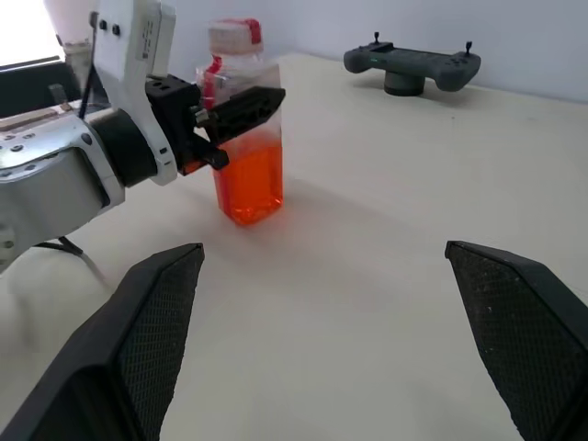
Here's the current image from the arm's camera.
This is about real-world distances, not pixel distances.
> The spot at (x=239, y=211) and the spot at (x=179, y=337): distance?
About 25.1 centimetres.
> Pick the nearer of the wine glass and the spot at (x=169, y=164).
No wine glass in view, so I can't say.
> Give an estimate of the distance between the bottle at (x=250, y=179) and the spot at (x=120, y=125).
It's about 11.7 centimetres.
